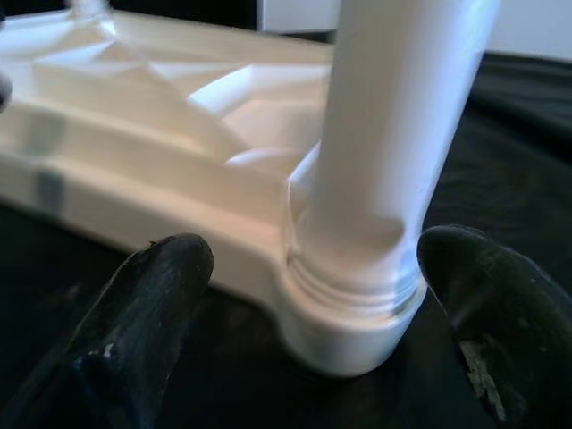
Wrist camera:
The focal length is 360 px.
[request] Depth to pixel x=325, y=354, please. Use mm.
[reply] 131
[request] in the picture how much farther away pixel x=43, y=204 is than pixel x=382, y=416
Use mm.
[reply] 66
[request] Estimate depth: pixel x=453, y=315. Use mm.
[reply] 80
